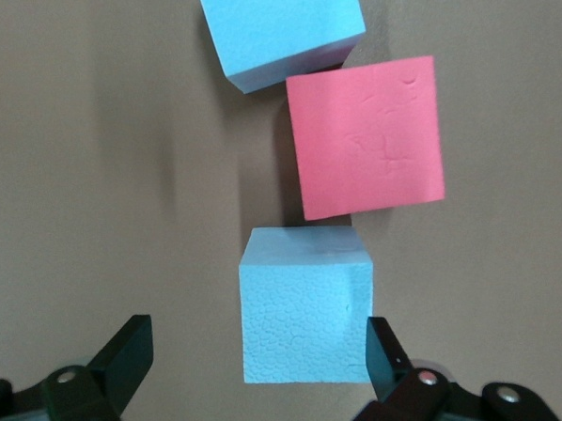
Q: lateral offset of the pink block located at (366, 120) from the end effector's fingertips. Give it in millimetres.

45 mm right

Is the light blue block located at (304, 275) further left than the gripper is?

no

